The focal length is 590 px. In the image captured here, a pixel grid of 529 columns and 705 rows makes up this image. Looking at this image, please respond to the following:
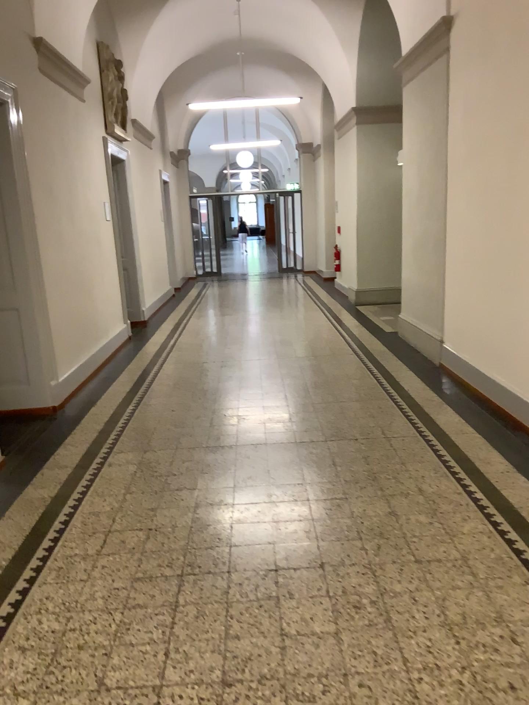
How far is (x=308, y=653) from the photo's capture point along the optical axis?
2.01m

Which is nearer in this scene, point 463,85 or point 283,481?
point 283,481

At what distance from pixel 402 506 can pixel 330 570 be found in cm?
66

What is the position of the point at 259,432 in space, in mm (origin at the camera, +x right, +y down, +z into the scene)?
(-46, 572, 4098)

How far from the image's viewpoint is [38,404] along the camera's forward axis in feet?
15.4

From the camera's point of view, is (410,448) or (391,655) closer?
(391,655)

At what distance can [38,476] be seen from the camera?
3.52 m

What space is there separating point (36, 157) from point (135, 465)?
273cm

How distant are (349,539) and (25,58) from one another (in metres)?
4.20

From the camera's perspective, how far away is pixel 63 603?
2330 millimetres

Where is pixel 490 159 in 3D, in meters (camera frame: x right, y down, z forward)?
(1.60, -1.36, 4.18)

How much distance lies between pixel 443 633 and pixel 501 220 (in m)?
3.04

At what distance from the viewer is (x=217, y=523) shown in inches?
114

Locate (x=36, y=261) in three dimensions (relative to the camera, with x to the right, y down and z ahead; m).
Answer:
(-1.76, -0.68, 4.50)

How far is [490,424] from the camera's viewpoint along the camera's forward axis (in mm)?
4012

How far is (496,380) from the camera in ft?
14.5

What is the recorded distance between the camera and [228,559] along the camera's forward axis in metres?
2.58

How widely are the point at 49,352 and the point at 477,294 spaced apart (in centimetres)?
341

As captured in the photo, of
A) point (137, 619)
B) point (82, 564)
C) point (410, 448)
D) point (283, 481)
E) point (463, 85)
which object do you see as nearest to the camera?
point (137, 619)

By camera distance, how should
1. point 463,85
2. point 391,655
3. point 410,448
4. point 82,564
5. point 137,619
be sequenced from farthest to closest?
point 463,85 → point 410,448 → point 82,564 → point 137,619 → point 391,655

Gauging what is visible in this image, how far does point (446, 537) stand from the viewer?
2.67m

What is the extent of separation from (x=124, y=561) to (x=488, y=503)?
1.79 metres
